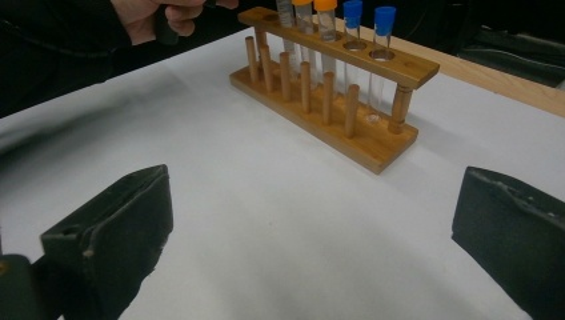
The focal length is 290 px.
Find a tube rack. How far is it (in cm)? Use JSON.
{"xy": [328, 116], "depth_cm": 29.6}
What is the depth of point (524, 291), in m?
0.067
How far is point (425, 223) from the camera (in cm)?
23.2
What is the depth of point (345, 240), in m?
0.227
